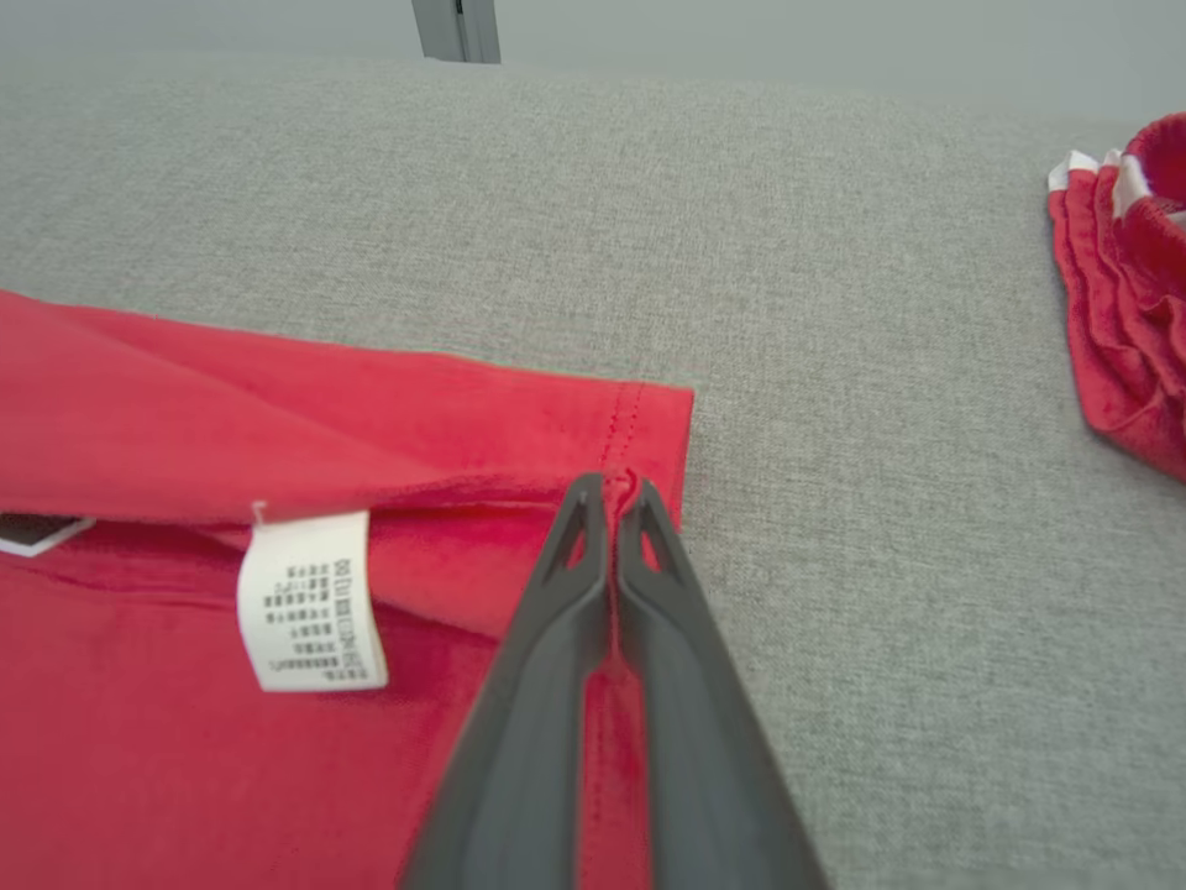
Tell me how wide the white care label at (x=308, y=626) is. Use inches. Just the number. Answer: 0.9
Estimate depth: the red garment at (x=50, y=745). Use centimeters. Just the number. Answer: 12.0
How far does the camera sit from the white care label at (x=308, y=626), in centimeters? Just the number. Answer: 10.6
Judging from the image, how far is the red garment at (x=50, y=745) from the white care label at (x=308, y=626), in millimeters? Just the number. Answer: 70
